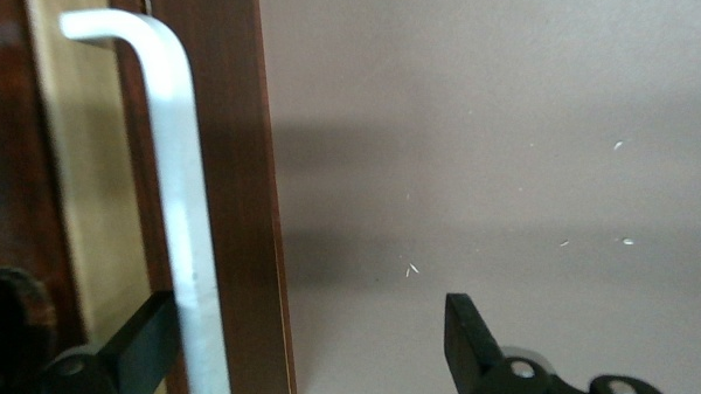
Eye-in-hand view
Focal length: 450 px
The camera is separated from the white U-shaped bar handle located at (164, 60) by 124 mm.
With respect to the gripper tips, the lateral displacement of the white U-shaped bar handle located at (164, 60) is 38 mm to the left.
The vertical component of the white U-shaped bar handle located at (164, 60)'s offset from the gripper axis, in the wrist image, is 89 mm up.
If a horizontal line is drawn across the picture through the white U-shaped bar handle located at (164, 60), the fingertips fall below it.
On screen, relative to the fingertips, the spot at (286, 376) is lower.
